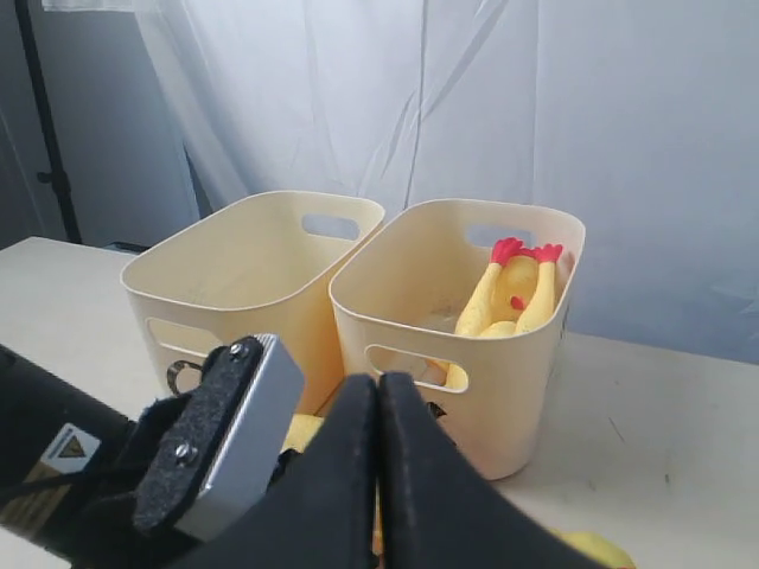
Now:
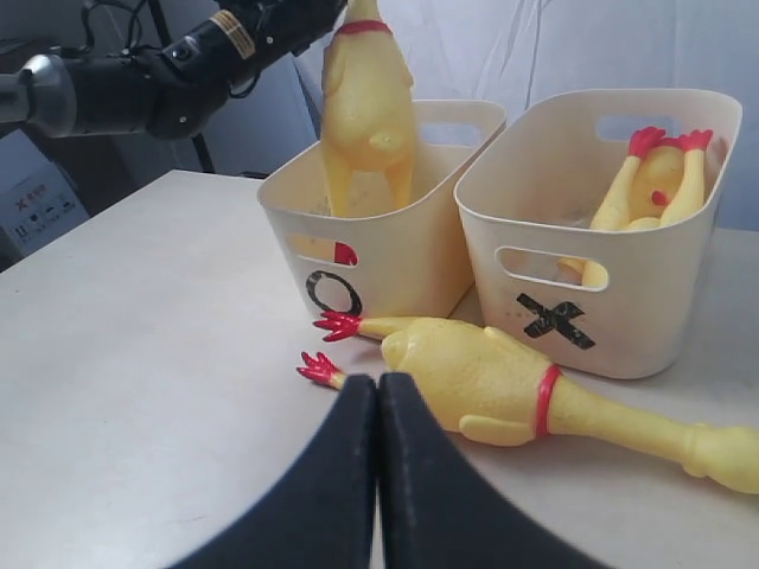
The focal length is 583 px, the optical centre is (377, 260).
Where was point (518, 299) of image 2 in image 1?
hidden
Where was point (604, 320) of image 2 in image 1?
[465, 422]
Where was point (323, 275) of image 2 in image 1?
[186, 365]
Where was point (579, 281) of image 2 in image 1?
[442, 382]
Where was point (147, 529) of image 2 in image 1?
out of view
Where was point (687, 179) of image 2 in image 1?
[540, 288]
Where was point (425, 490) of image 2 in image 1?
on the gripper
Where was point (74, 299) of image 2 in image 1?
out of view
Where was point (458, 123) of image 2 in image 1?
[339, 217]
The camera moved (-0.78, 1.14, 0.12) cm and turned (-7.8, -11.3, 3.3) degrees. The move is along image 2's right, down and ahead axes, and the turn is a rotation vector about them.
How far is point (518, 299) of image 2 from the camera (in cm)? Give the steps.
Match in image 1: hidden, so can't triangulate
Estimated depth: about 43.9 cm
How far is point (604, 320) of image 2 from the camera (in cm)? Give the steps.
Match in image 1: (465, 422)
Lens distortion: small
Corrected for the turn = (465, 422) rotated by (7.8, 11.3, -3.3) degrees = (591, 336)
Disparity in y = 336 - 320 = 16 px
Pixels from centre = 336 - 260 = 76 px
Depth = (focal length * move down - pixels from centre * move ahead) / disparity = (583 * 1.14 - 76 * 0.12) / 16 = (664.62 - 9.12) / 16 = 655.5 / 16 = 41.0 cm
